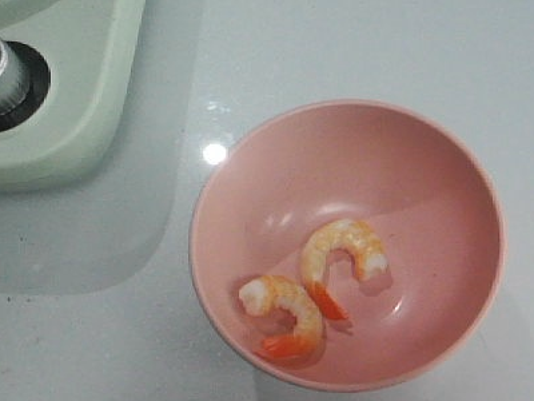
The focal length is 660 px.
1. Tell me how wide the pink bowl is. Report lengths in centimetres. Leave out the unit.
13.6
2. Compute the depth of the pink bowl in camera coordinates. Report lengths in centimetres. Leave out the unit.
32.5
